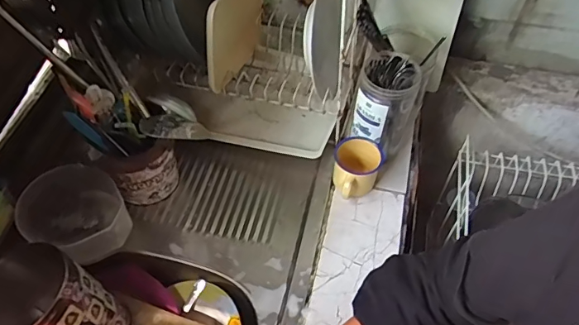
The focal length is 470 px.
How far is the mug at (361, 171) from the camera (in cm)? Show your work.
Endpoints: (357, 137), (357, 197)
Real span ≈ 9.8 cm
Span in pixels = 197 − 137 = 60 px
Distance from the camera = focal length × real span ÷ span in pixels = 470 × 9.8 ÷ 60 = 76.8 cm
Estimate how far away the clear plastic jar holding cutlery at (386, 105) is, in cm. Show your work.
Endpoints: (417, 63), (383, 157)
Real span ≈ 16.1 cm
Span in pixels = √((417 − 383)² + (157 − 63)²) = 100 px
Distance from the camera = focal length × real span ÷ span in pixels = 470 × 16.1 ÷ 100 = 75.7 cm
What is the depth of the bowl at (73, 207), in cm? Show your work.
Endpoints: (14, 221), (132, 221)
Real span ≈ 17.8 cm
Span in pixels = 132 − 14 = 118 px
Distance from the camera = focal length × real span ÷ span in pixels = 470 × 17.8 ÷ 118 = 70.9 cm
